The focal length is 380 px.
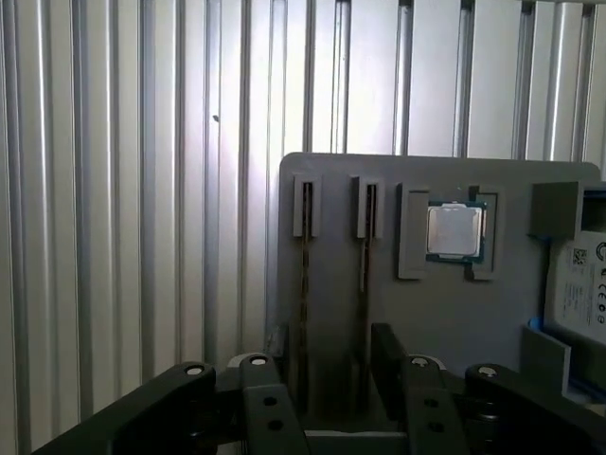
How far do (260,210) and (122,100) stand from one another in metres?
0.109

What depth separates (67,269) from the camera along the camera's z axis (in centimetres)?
23.6

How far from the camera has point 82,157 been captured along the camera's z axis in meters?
0.231

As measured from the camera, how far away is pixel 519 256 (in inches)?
9.34

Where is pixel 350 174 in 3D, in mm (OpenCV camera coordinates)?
(29, -35, 228)

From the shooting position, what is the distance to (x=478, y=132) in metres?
0.239

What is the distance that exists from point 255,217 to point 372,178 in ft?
0.255

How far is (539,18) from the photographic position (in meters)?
0.235

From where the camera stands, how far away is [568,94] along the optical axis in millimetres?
239

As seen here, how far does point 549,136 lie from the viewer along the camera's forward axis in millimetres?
241

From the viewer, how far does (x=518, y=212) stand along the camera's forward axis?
23.5cm

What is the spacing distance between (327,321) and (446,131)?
143 millimetres

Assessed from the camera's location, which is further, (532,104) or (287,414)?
(532,104)

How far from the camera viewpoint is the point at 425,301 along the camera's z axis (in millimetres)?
237

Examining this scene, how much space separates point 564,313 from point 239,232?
7.95 inches

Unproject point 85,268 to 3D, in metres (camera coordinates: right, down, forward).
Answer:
(-0.139, 0.023, 0.236)

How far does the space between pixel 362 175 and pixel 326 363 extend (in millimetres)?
120

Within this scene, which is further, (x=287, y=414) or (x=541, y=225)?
(x=541, y=225)

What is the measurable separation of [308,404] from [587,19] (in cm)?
30.3

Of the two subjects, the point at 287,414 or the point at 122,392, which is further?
the point at 122,392

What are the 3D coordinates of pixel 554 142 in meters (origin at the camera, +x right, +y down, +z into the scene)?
(0.163, -0.058, 0.241)
